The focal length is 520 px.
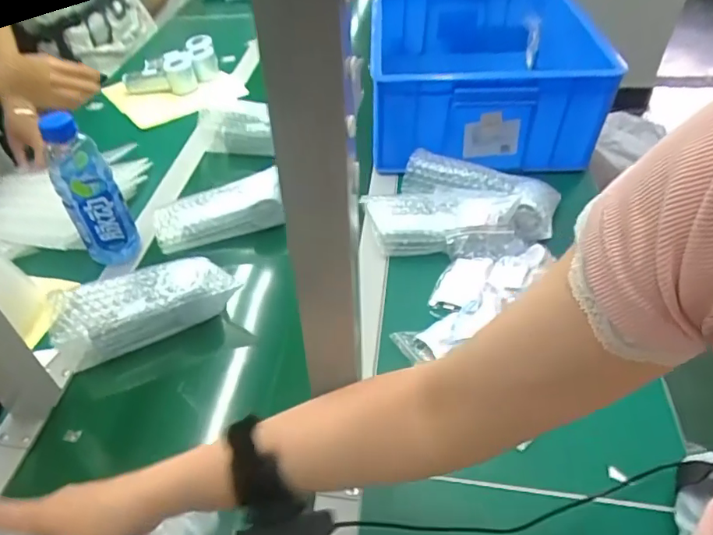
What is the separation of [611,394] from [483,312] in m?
0.321

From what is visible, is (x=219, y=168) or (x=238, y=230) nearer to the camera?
(x=238, y=230)

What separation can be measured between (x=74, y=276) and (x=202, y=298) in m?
0.266

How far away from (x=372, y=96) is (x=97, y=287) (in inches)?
17.81

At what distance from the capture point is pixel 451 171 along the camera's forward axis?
728mm

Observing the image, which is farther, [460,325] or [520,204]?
[520,204]

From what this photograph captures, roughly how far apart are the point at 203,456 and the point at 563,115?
0.694 meters

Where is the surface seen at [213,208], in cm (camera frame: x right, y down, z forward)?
(-20.3, -8.3, 72.5)

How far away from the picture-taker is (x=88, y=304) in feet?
1.840

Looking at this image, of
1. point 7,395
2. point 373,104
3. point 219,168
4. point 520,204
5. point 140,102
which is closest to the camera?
point 7,395

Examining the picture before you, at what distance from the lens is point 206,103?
1.049 m

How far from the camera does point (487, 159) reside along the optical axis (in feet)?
2.769

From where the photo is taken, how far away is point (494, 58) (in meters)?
1.205

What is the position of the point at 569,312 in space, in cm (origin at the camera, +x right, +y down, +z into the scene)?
(10.4, 2.2, 26.5)

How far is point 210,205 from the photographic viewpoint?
72.0cm

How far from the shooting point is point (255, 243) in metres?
0.775

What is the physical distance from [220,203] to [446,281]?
0.331m

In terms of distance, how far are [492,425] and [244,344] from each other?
43.7cm

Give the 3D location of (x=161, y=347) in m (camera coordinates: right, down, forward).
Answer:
(-0.242, 0.099, 0.632)

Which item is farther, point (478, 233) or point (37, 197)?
point (37, 197)

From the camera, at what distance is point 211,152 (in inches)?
35.19

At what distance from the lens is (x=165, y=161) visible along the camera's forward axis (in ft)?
3.313

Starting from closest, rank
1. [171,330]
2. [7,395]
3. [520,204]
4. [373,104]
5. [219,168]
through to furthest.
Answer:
[7,395] < [171,330] < [520,204] < [373,104] < [219,168]
